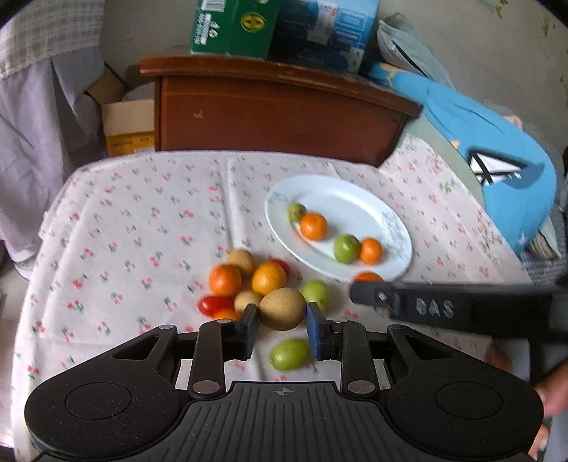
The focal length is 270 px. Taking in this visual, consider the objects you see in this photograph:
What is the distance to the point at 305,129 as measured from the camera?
42.4 centimetres

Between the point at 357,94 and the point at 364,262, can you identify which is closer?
the point at 364,262

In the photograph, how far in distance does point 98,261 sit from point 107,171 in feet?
0.601

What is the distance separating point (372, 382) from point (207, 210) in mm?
293

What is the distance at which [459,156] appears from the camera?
0.347 meters

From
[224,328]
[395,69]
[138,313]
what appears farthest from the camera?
[395,69]

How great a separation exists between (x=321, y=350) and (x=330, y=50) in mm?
640

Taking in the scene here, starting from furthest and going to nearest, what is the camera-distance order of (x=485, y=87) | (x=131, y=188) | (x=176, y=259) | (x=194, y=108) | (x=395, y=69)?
(x=485, y=87), (x=395, y=69), (x=194, y=108), (x=131, y=188), (x=176, y=259)

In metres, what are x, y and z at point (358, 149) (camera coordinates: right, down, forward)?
(0.143, -0.187, 0.475)

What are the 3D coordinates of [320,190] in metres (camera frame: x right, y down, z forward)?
(0.053, -0.083, 0.389)

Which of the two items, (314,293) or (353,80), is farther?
(353,80)

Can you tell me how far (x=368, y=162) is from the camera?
0.505 m

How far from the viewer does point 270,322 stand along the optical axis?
0.142 meters

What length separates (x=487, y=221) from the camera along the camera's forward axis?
0.304m

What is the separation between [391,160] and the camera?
478 mm

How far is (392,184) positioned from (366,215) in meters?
0.152

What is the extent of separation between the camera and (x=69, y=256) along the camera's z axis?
0.709 ft

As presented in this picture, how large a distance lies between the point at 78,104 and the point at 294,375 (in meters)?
0.569

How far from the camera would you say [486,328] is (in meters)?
0.083

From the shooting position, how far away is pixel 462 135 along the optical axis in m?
0.334

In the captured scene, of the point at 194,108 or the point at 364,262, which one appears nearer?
the point at 364,262

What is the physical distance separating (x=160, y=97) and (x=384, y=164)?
0.426m

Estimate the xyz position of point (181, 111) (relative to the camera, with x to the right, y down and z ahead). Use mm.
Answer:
(-159, -206, 349)
